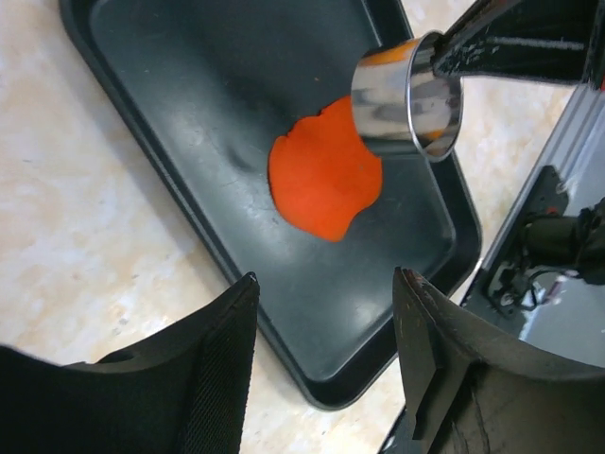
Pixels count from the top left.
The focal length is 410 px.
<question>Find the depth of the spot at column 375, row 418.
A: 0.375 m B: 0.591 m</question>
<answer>A</answer>
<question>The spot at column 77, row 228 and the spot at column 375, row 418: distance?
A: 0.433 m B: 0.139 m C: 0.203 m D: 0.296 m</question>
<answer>D</answer>
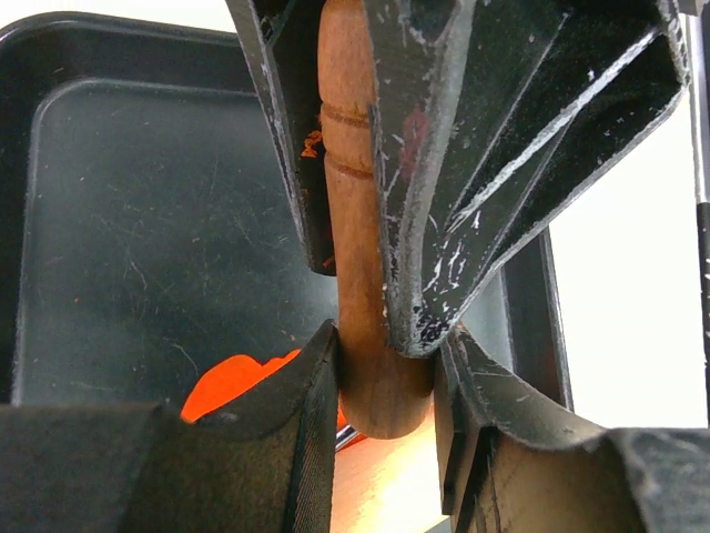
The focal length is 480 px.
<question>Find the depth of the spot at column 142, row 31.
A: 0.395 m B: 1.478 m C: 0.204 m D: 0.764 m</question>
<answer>C</answer>
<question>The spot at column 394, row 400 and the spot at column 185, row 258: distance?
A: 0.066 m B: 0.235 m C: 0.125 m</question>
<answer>C</answer>
